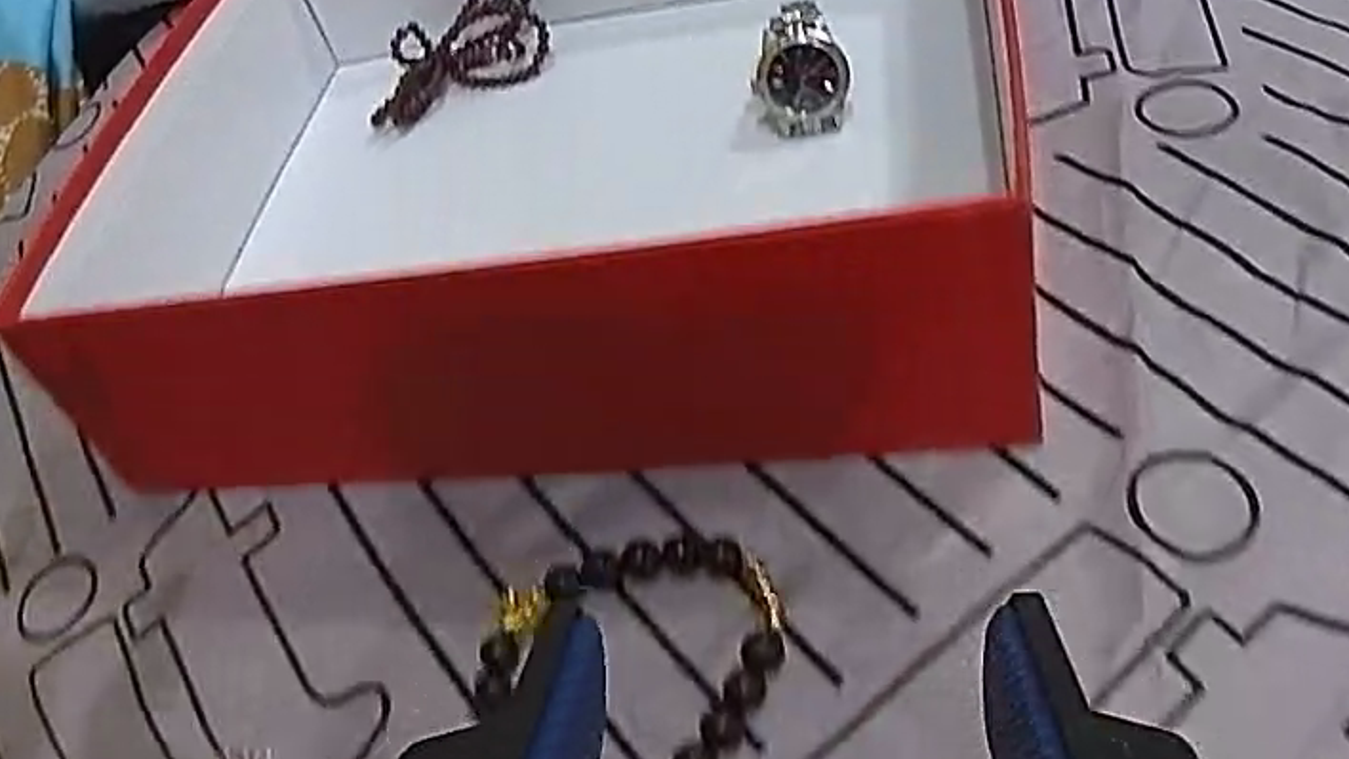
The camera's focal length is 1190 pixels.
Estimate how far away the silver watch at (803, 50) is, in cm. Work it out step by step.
True span ~ 3.5 cm
Edge pixels: (803, 0), (803, 134)
Span in the image = 134 - 0 = 134 px
Depth = focal length * true span / span in the image = 1190 * 3.5 / 134 = 31.1 cm
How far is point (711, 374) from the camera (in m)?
0.219
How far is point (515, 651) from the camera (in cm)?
22.2
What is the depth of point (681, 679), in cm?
21.4
